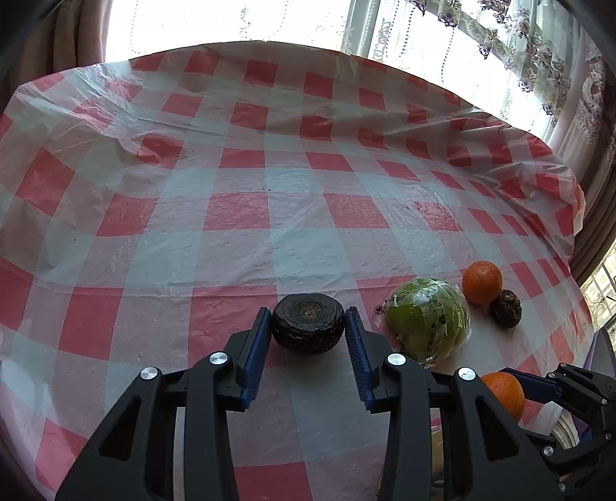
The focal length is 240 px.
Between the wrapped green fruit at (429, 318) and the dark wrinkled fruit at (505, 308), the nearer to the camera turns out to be the wrapped green fruit.
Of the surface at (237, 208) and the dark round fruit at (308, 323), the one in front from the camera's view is the dark round fruit at (308, 323).
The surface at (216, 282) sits fifteen centimetres from the camera.
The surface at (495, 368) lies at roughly thirteen centimetres from the camera.
